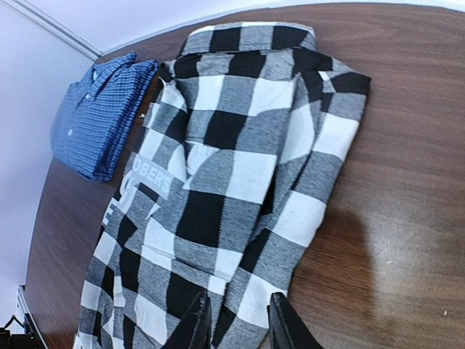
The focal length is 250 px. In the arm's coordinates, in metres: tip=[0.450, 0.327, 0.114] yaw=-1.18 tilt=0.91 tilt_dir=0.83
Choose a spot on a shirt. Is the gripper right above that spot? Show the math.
Shirt: at (216, 209)
Spot straight below the gripper: (301, 285)
Offset right in the picture ≈ -0.056 m
Offset up in the picture ≈ 0.063 m
Picture right, in the arm's axes = (cos(yaw), sin(yaw)) = (cos(-1.18), sin(-1.18)) = (0.381, -0.925)
Picture up, in the arm's axes = (-sin(yaw), cos(yaw)) = (0.925, 0.381)
Move = offset right × picture right + offset up × picture up = -0.056 × (0.381, -0.925) + 0.063 × (0.925, 0.381) = (0.037, 0.076) m
New position = tip + move = (0.450, 0.327) + (0.037, 0.076) = (0.487, 0.403) m
Distance to move = √(0.037² + 0.076²) = 0.085 m
Lined up (within 0.02 m)? 0.085 ≥ 0.02, so no
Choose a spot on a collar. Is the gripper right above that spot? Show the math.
Collar: at (240, 36)
Spot straight below the gripper: (301, 285)
Offset right in the picture ≈ -0.024 m
Offset up in the picture ≈ 0.243 m
Picture right, in the arm's axes = (cos(yaw), sin(yaw)) = (cos(-1.18), sin(-1.18)) = (0.381, -0.925)
Picture up, in the arm's axes = (-sin(yaw), cos(yaw)) = (0.925, 0.381)
Move = offset right × picture right + offset up × picture up = -0.024 × (0.381, -0.925) + 0.243 × (0.925, 0.381) = (0.216, 0.115) m
New position = tip + move = (0.450, 0.327) + (0.216, 0.115) = (0.666, 0.442) m
Distance to move = √(0.216² + 0.115²) = 0.245 m
Lined up (within 0.02 m)? 0.245 ≥ 0.02, so no
